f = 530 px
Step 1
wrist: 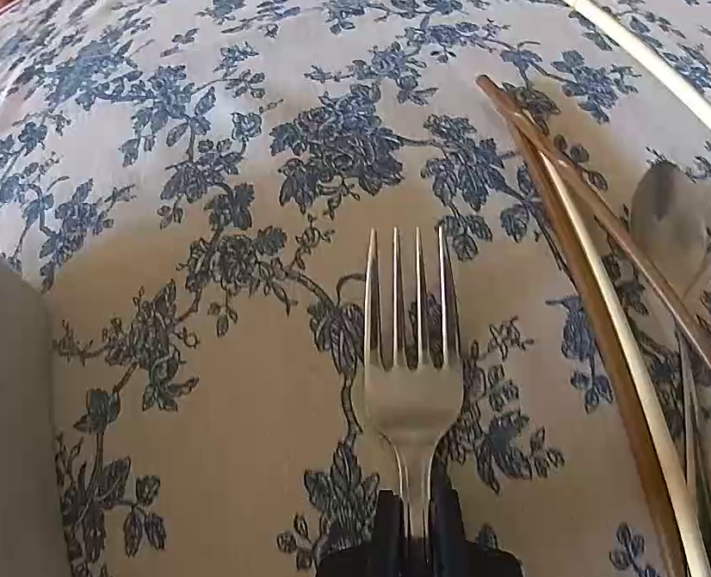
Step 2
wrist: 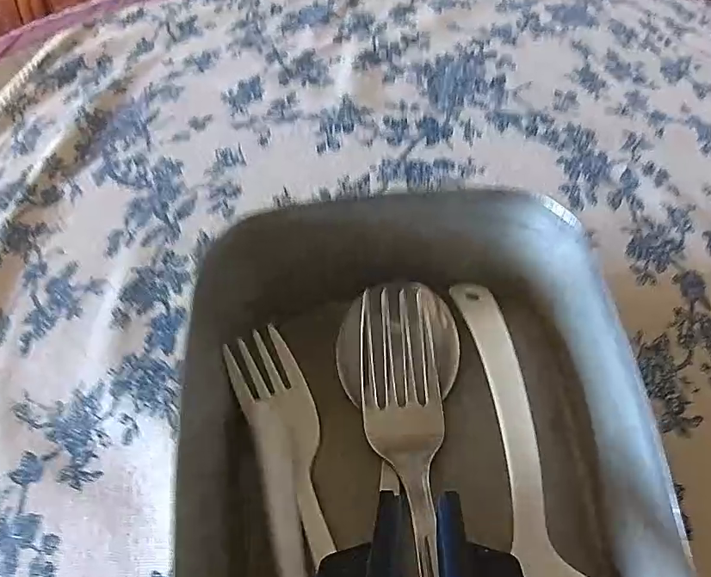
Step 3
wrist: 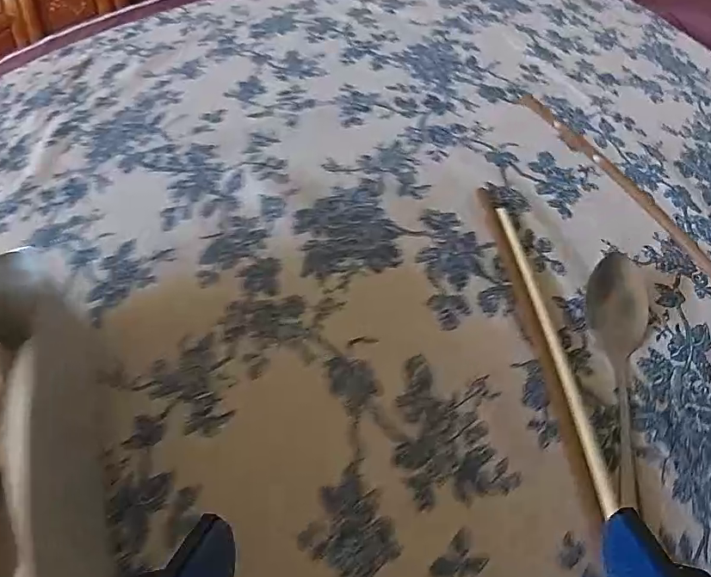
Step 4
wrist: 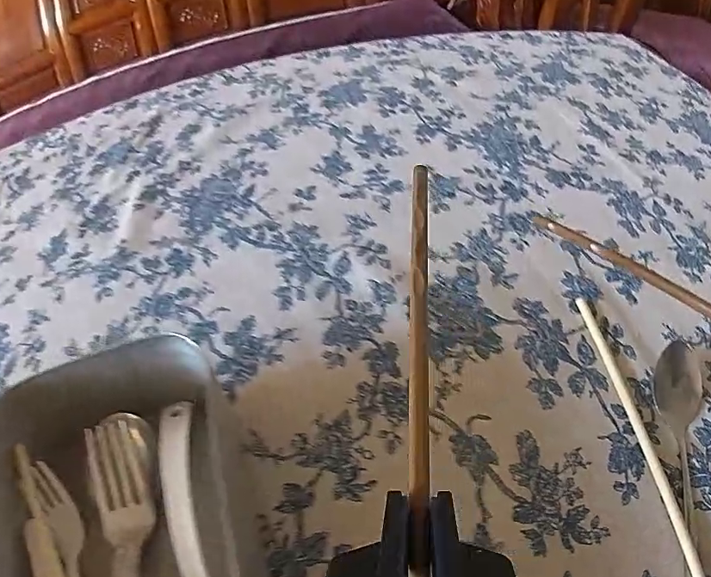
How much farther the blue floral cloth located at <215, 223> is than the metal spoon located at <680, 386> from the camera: 5 in.
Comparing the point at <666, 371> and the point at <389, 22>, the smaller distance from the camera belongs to the point at <666, 371>.
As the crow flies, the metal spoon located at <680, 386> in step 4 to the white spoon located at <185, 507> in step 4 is 10 in.
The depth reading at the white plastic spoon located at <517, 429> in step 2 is 6 in.
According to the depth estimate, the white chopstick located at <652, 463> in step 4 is 8 in from the camera.
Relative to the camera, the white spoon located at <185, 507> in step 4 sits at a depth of 8 in.
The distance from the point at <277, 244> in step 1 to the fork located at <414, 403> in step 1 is 3 in.
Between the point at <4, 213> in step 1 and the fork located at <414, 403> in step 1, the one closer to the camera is the fork located at <414, 403> in step 1.
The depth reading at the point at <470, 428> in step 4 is 9 in.
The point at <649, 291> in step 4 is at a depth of 11 in.
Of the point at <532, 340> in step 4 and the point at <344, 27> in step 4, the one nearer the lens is the point at <532, 340> in step 4.
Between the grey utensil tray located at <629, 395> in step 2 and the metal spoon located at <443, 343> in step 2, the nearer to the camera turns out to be the grey utensil tray.
